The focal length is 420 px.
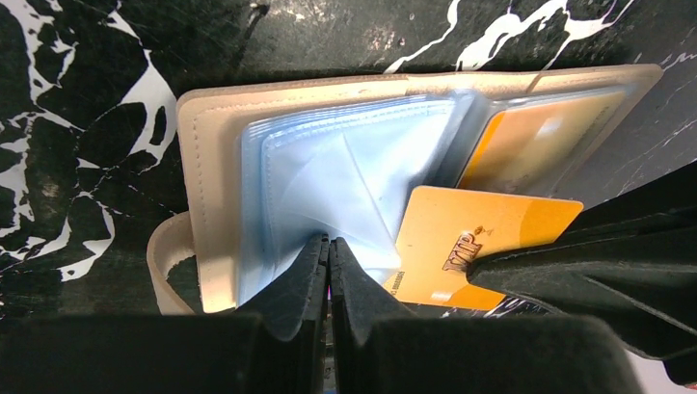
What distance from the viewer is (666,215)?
13.4 centimetres

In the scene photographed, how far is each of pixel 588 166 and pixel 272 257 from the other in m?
0.156

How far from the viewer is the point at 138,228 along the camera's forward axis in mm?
117

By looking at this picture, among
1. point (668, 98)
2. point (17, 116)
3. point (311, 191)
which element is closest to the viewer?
point (17, 116)

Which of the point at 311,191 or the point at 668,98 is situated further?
the point at 668,98

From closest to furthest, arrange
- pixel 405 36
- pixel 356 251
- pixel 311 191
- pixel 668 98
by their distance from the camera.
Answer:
pixel 405 36, pixel 311 191, pixel 356 251, pixel 668 98

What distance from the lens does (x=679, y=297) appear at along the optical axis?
146 millimetres

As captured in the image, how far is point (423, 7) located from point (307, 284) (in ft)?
0.231

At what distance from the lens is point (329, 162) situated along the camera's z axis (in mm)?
118

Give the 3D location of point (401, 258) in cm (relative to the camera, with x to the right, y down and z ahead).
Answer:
(2.1, 2.4, 16.4)

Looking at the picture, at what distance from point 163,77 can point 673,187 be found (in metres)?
0.156

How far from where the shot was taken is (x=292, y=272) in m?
0.105

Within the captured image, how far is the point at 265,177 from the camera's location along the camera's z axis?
113 mm

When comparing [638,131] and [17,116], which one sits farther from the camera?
[638,131]

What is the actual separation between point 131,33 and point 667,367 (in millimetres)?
204

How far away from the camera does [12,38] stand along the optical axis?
7.0cm

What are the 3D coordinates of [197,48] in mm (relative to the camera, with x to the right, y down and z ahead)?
(-31, -31, 84)

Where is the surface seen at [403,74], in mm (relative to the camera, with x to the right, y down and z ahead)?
(15, -33, 111)

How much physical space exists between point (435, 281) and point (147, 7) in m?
0.143

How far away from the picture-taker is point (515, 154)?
0.144 meters

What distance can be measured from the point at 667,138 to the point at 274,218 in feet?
0.668

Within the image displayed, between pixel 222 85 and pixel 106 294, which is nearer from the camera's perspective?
pixel 222 85

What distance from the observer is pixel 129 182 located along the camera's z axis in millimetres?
103
